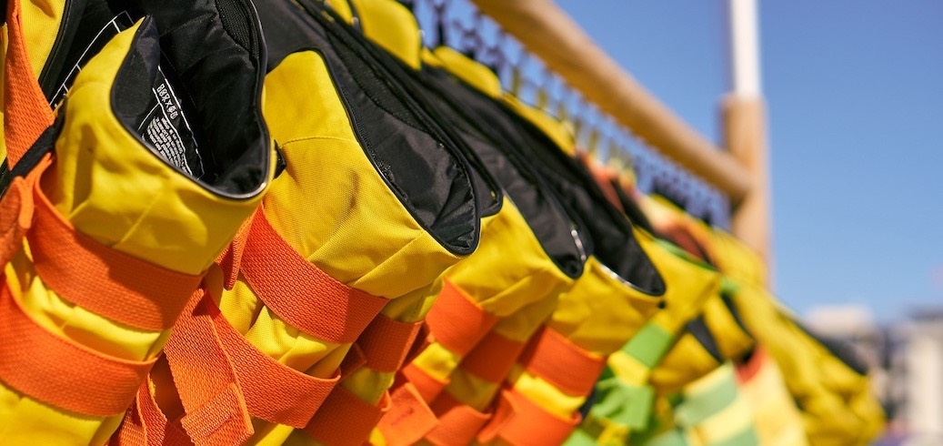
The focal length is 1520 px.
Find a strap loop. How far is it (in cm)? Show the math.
Pixel: (304, 288)
Edges: (245, 245), (360, 332)
Size in the image = √((360 - 245)² + (332 - 245)²) = 144 px
Actual size ≈ 13.9 cm
Distance from the camera = focal length × actual size / size in the image = 1520 × 13.9 / 144 = 146.7 cm
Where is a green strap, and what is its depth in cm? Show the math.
Pixel: (623, 403)
Edges: (596, 394), (651, 410)
Size in the image = √((651 - 596)² + (410 - 394)²) = 57 px
Actual size ≈ 8.2 cm
Distance from the camera = focal length × actual size / size in the image = 1520 × 8.2 / 57 = 218.7 cm
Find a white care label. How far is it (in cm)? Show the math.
Pixel: (171, 129)
Edges: (157, 69), (195, 177)
Size in the image = √((195 - 157)² + (177 - 69)²) = 114 px
Actual size ≈ 11.2 cm
Distance from the camera = focal length × actual size / size in the image = 1520 × 11.2 / 114 = 149.3 cm
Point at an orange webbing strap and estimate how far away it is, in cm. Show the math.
Pixel: (104, 274)
Edges: (28, 233), (179, 314)
Size in the image = √((179 - 28)² + (314 - 233)²) = 171 px
Actual size ≈ 14.8 cm
Distance from the camera = focal length × actual size / size in the image = 1520 × 14.8 / 171 = 131.6 cm
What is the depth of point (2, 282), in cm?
133.2
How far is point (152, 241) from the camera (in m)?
1.300
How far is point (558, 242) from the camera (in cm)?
185.1
